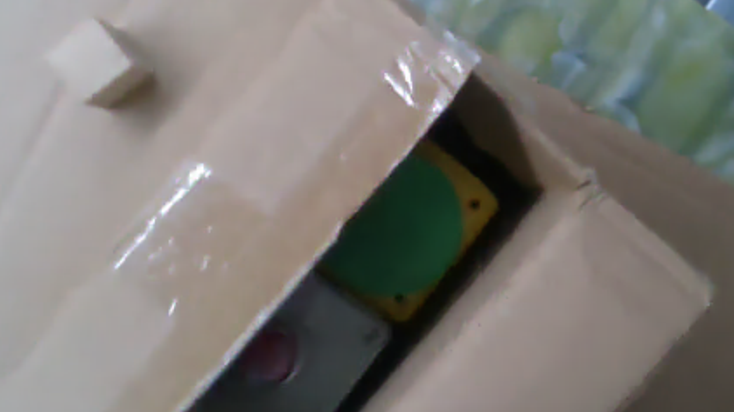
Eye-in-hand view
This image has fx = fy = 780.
Q1. Depth to the box near 200,258, please.
A1. 249 millimeters

Q2. Please report the distance between the lens and the point at 303,58.
A2. 251 millimeters

Q3. What's the spatial distance between the box near 200,258 and the point at 40,263?
A3. 189 millimeters

